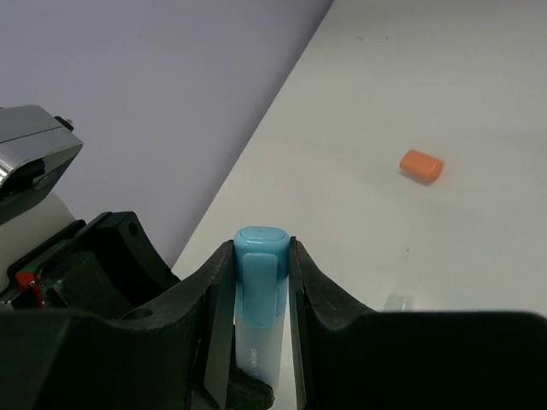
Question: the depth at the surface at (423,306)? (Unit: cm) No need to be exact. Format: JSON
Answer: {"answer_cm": 30}

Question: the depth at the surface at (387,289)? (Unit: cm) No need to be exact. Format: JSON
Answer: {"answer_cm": 32}

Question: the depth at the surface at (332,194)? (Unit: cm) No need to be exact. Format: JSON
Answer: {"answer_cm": 42}

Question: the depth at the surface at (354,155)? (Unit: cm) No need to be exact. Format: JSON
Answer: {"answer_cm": 43}

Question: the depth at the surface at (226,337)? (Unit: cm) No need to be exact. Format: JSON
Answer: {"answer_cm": 11}

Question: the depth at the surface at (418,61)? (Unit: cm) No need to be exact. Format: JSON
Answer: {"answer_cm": 42}

